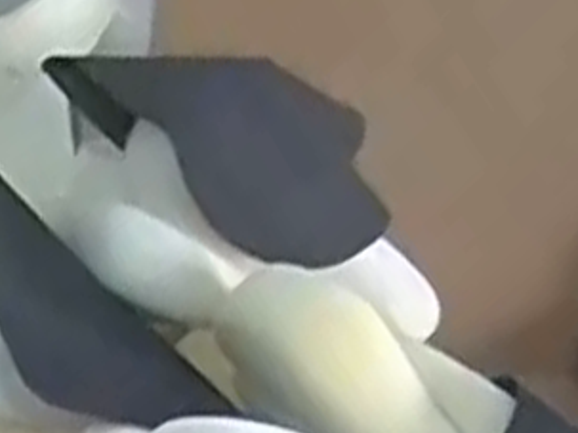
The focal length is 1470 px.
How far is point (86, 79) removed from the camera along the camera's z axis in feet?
3.228

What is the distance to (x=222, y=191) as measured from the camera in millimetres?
1022

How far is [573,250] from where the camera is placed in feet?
4.320

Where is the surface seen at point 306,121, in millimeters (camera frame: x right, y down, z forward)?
(12, -66, 1040)

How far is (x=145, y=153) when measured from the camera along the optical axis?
987 millimetres

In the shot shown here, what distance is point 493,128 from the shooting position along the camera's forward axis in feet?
4.276

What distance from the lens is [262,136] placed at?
102.3cm

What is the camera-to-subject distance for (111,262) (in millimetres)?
971

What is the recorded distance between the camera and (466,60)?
1291 mm

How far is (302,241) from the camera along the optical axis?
40.85 inches

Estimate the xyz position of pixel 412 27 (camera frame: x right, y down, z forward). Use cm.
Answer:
(10.6, -16.3, 130.3)

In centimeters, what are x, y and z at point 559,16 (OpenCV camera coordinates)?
(21.8, -16.1, 123.0)
